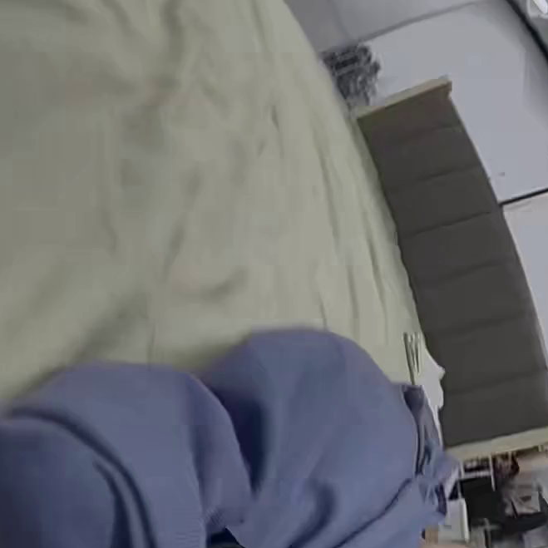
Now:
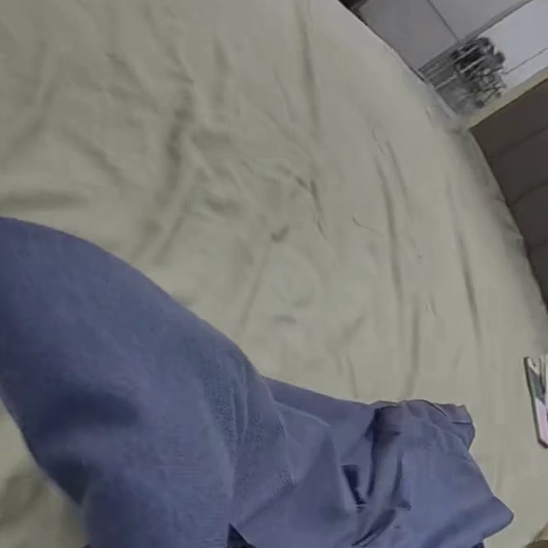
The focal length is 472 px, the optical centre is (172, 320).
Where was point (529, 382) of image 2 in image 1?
[408, 357]
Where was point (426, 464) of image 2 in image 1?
[404, 406]
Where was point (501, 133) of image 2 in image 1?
[386, 128]
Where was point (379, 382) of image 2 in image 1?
[327, 324]
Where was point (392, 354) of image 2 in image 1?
[331, 300]
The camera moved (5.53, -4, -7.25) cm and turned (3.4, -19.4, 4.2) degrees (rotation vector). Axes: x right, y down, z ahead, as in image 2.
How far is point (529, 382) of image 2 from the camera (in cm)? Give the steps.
In image 1: (408, 357)
Lens distortion: too large to triangulate
Depth ~ 68.9 cm
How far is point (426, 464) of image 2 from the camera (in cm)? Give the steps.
In image 1: (404, 406)
Lens distortion: too large to triangulate
Depth ~ 26.2 cm
